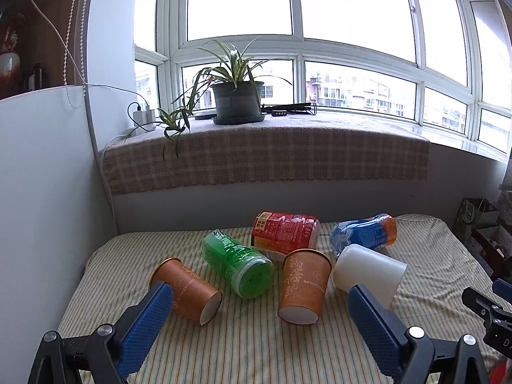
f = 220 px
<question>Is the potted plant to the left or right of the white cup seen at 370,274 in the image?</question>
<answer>left</answer>
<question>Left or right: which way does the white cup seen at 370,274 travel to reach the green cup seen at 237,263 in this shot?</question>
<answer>left</answer>
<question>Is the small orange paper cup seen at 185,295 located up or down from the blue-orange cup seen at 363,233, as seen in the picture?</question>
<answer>down</answer>
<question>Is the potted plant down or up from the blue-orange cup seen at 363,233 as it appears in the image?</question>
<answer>up</answer>
